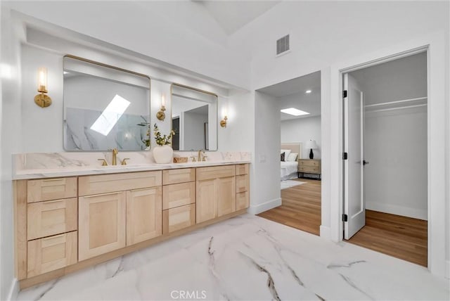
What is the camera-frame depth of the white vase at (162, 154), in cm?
244.9
